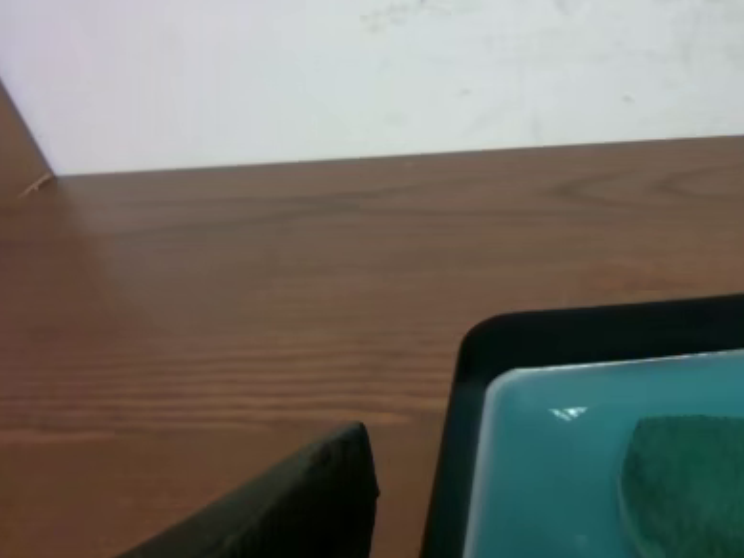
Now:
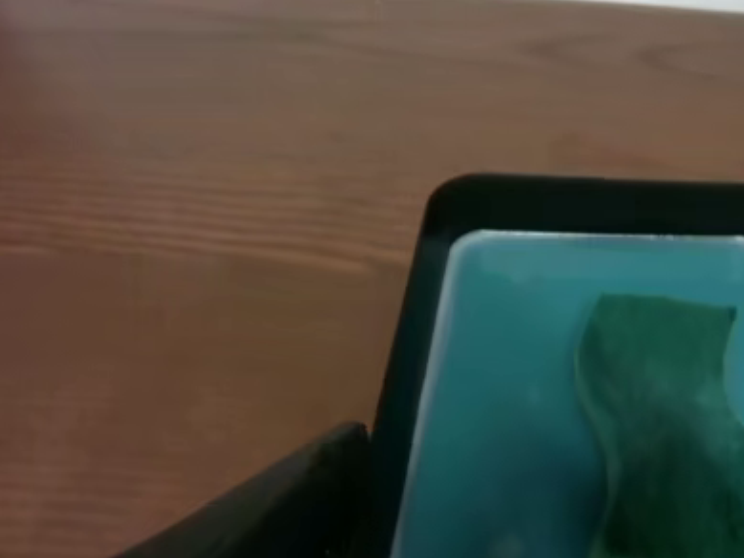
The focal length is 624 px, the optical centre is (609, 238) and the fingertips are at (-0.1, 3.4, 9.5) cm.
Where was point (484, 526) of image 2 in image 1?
out of view
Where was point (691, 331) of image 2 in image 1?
[734, 447]
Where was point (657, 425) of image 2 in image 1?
[710, 553]
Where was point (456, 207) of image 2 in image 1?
[487, 349]
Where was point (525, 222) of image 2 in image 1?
[556, 356]
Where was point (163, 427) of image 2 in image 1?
out of view
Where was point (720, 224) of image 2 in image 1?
out of view
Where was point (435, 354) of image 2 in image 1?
[476, 501]
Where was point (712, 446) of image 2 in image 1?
out of view
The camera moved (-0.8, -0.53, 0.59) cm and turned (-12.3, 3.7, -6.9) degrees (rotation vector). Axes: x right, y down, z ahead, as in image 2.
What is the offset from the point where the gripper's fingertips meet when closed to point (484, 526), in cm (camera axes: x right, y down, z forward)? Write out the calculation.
In image 1: out of view, so can't triangulate
Depth ≈ 22.3 cm
Right of the camera = (x - centre x) * depth / focal length = (484 - 609) * 22.3 / 624 = -4.5 cm
Down from the camera = (y - centre y) * depth / focal length = (526 - 238) * 22.3 / 624 = 10.3 cm
From the fingertips = (right, down, depth) - fingertips = (-4.5, 10.3, 22.3) - (-0.1, 3.4, 9.5) = (-4.4, 6.9, 12.8) cm
Between the fingers? no
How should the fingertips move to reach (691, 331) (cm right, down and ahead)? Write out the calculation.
In image 1: (734, 447)
Lens distortion: small
Corrected for the turn = (734, 447) rotated by (12.3, -3.7, 6.9) degrees = (671, 315)
Disparity in x = 671 - 691 = -20 px
Pixels from centre = 671 - 609 = 62 px
Depth = (focal length * move right - pixels from centre * move ahead) / disparity = (624 * (-0.8) - 62 * 0.59) / (-20) = (-499.2 - 36.58) / (-20) = -535.78 / (-20) = 26.8 cm
Right of the camera = (x - centre x) * depth / focal length = (691 - 609) * 26.8 / 624 = 3.5 cm
Down from the camera = (y - centre y) * depth / focal length = (331 - 238) * 26.8 / 624 = 4.0 cm
From the fingertips = (right, down, depth) - fingertips = (3.5, 4.0, 26.8) - (-0.1, 3.4, 9.5) = (3.6, 0.6, 17.3) cm
Between the fingers? no
